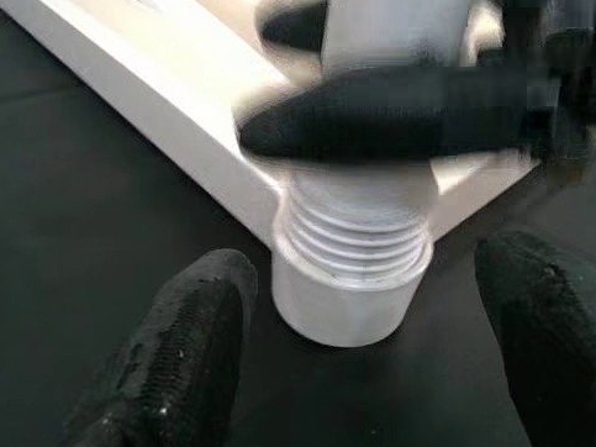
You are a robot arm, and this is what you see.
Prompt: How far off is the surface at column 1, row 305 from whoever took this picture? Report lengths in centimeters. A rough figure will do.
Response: 19 cm

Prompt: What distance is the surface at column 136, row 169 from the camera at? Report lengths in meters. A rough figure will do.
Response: 0.25 m

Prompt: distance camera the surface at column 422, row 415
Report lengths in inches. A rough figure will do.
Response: 7 in

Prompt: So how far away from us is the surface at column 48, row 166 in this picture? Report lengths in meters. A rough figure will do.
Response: 0.25 m

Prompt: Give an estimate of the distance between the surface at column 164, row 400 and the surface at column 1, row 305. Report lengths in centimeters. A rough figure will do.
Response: 16 cm

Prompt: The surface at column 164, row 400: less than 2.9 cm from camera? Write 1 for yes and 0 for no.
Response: 0

